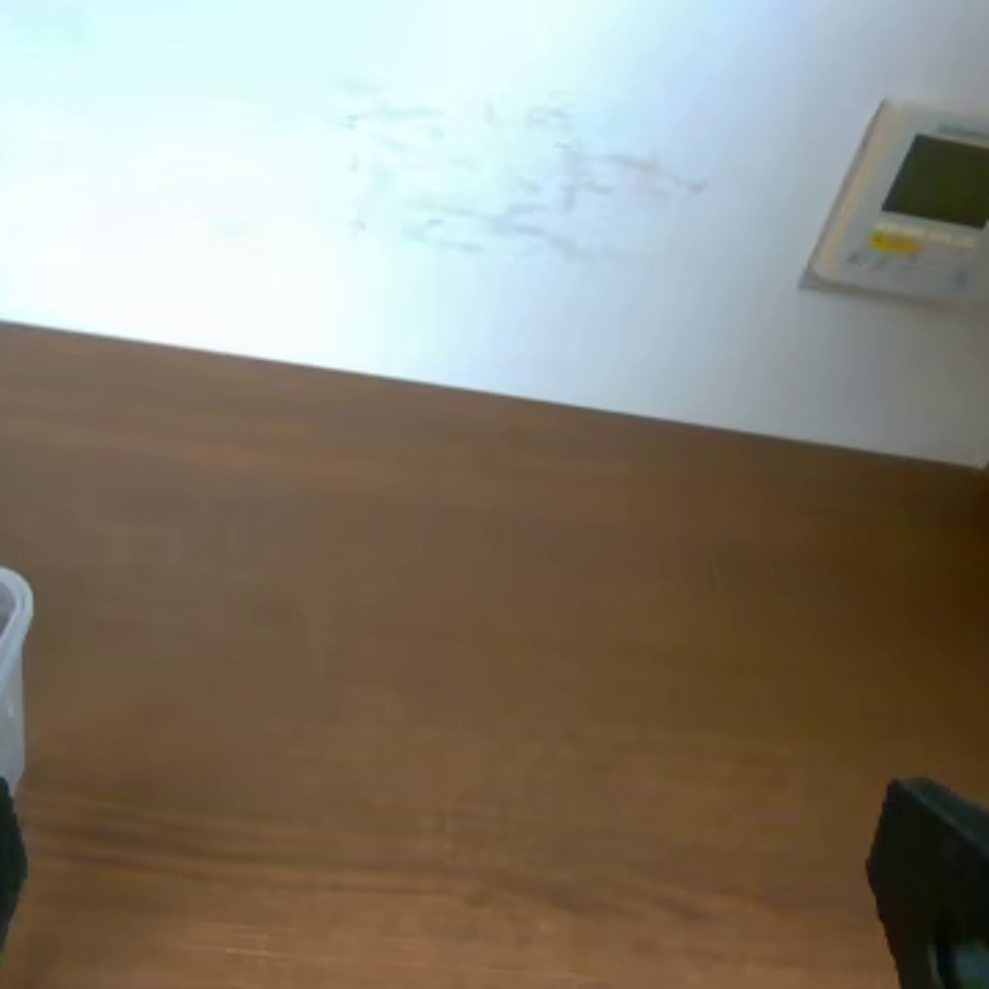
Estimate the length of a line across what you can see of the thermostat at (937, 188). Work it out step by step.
Physical size ≈ 12.4 cm
Edges: (917, 294), (952, 116)
Apparent size = sqrt((952 - 917)^2 + (294 - 116)^2) = 181 px
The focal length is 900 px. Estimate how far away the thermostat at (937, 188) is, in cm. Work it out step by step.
Distance from the camera = focal length * physical size / apparent size = 900 * 12.4 / 181 = 61.7 cm
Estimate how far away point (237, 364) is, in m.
0.67
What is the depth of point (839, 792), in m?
0.45
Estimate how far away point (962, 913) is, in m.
0.08
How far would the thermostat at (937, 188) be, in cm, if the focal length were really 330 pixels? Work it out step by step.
Distance from the camera = focal length * physical size / apparent size = 330 * 12.4 / 181 = 22.6 cm
